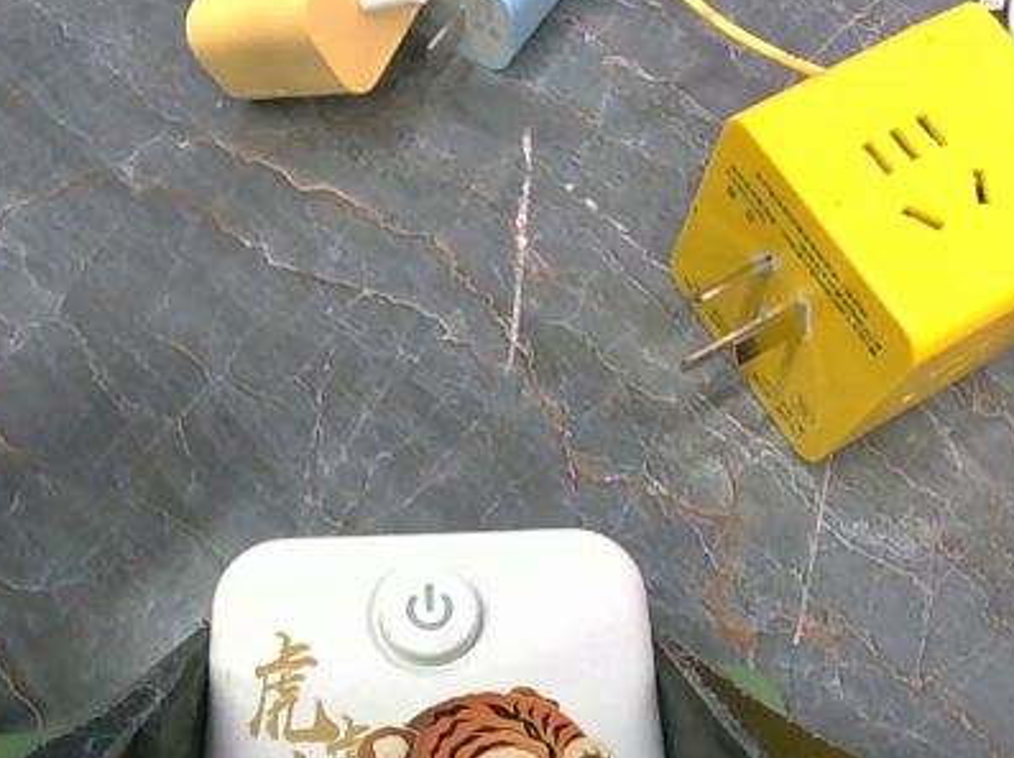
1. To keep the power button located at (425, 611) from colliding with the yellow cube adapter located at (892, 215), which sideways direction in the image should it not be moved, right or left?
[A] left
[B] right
B
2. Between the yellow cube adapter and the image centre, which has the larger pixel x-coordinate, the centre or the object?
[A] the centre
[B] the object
B
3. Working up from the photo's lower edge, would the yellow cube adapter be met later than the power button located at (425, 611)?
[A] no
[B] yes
B
